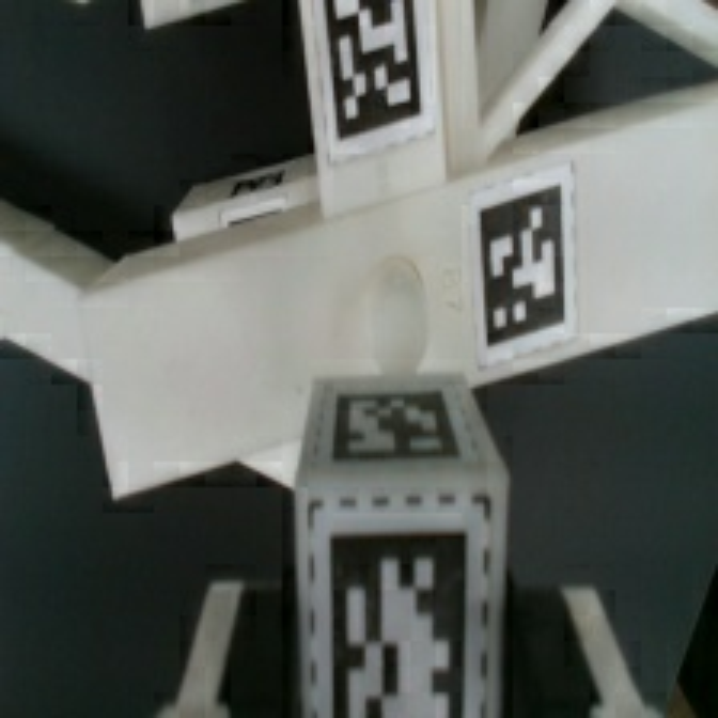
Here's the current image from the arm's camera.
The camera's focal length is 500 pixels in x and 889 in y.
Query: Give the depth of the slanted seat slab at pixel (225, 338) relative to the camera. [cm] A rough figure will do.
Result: 12 cm
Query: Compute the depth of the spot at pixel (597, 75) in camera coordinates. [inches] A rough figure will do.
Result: 9 in
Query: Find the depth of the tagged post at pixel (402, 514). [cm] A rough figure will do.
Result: 7 cm
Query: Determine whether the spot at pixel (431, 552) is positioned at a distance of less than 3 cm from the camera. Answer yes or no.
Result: no
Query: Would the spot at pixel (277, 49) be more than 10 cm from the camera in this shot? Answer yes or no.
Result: yes
